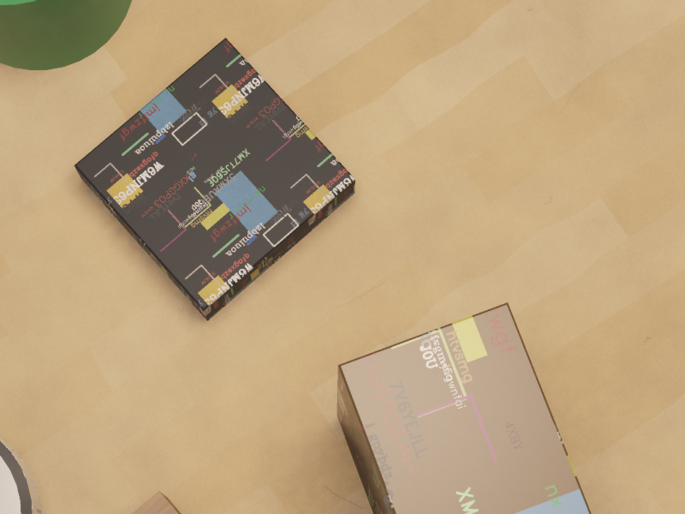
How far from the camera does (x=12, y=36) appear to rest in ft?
2.629

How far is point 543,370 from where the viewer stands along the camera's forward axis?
2.706 feet

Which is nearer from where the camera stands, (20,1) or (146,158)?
(20,1)

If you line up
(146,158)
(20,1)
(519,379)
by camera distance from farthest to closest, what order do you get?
(146,158) → (20,1) → (519,379)

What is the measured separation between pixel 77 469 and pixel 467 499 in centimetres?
22.5

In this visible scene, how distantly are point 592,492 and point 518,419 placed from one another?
168mm

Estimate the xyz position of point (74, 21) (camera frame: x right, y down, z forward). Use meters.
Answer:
(-0.113, -0.099, 0.803)

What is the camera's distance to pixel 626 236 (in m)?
0.836

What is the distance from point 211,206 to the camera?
80.9cm

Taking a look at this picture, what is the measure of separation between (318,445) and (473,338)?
0.171m

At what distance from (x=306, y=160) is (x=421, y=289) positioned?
0.077 meters

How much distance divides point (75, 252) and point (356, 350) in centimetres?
13.1

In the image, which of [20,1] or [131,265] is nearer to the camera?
[20,1]

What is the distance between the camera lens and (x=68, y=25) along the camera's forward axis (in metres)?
0.803

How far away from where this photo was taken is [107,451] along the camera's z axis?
2.680 feet

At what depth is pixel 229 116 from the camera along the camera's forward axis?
32.16 inches

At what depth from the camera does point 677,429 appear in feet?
2.690

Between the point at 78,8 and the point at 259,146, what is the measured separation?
3.78 inches

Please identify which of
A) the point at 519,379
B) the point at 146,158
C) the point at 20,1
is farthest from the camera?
the point at 146,158

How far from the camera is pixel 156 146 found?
0.814 m

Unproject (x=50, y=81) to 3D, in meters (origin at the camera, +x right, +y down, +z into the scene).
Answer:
(-0.130, -0.078, 0.849)

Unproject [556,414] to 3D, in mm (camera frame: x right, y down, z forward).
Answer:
(93, 68, 821)
